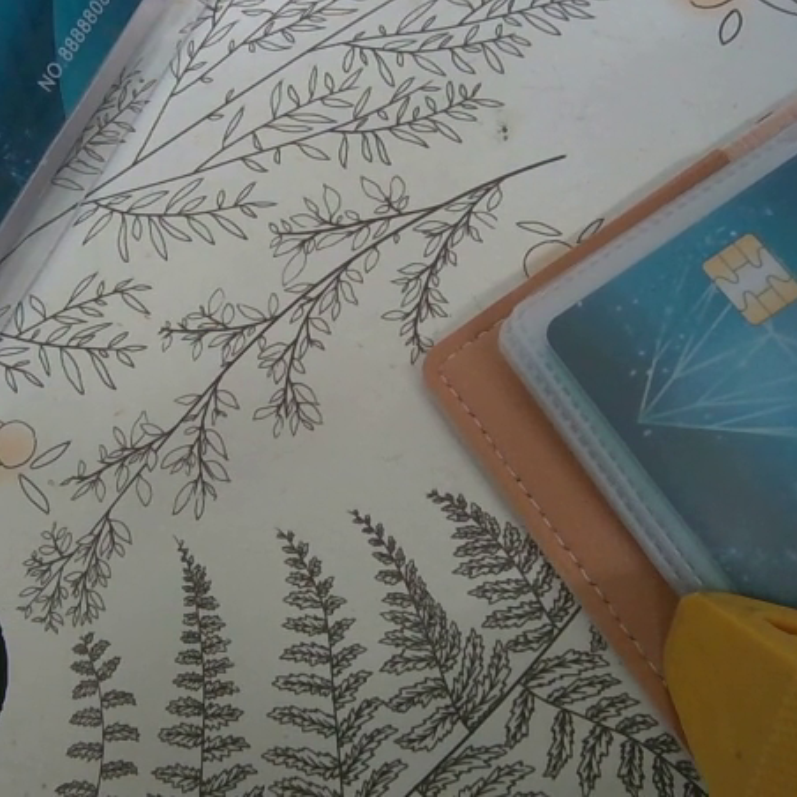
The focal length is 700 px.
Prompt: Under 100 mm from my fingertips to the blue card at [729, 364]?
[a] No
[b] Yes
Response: b

